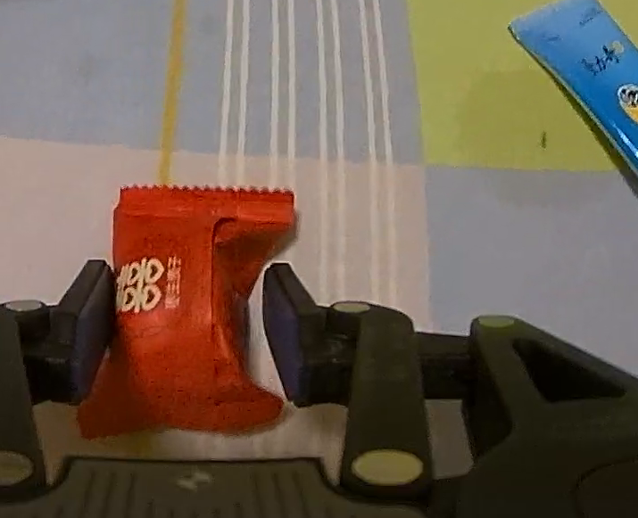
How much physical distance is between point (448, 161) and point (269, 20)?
0.070 m

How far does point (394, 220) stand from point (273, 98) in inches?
1.95

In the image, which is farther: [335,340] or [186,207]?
[186,207]

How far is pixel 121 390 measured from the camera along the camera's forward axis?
13.9 cm

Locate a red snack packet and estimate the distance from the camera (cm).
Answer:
[185, 309], 14.0 cm

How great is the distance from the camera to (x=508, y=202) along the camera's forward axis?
0.630ft

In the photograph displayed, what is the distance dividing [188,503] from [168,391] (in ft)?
0.262

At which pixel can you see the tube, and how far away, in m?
(630,110), 0.202 m

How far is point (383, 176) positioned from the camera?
18.7 centimetres

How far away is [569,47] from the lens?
210 mm

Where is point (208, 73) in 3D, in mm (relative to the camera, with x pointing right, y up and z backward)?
(-32, 54, -186)

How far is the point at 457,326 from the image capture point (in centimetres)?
17.9

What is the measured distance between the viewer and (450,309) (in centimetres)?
18.0

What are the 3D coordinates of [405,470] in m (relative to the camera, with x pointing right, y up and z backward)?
(0.010, -0.023, -0.068)

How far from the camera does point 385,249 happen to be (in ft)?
0.595

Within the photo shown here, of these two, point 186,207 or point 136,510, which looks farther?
point 186,207

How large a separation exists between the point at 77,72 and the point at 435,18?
11.6 cm

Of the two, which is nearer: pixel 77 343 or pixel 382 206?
pixel 77 343

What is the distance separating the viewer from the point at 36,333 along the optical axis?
0.328ft
